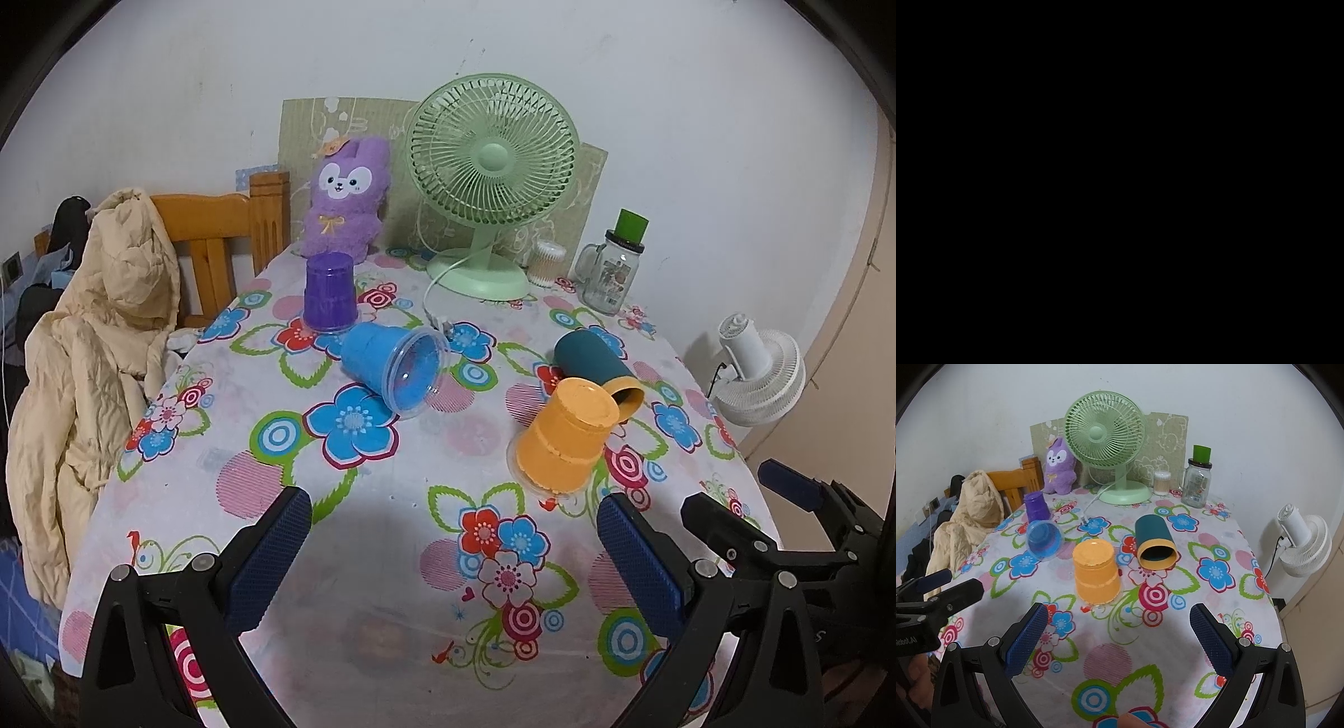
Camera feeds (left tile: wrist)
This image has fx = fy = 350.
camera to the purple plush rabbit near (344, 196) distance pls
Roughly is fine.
457 millimeters
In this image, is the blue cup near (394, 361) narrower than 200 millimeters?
Yes
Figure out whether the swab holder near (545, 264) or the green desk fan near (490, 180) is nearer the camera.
The green desk fan
